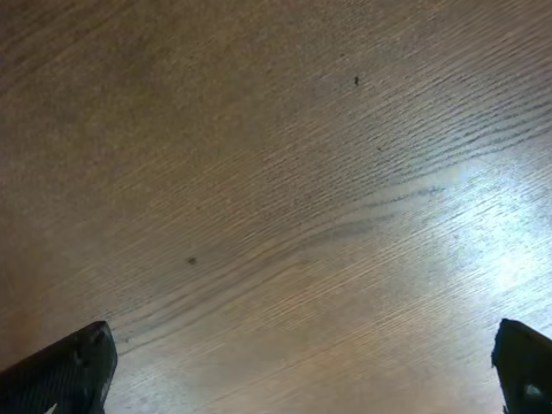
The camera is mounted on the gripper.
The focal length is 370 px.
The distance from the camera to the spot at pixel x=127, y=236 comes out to 0.229 metres.
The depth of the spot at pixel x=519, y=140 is 0.215 metres.
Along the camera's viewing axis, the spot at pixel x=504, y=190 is 0.227 metres out.
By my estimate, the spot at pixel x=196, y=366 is 0.272 metres from the camera.
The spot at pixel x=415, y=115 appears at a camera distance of 0.207 metres.
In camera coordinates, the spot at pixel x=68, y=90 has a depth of 0.195 metres.
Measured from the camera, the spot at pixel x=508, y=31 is 0.191 metres away.
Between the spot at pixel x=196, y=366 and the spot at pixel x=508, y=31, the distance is 0.289 metres.
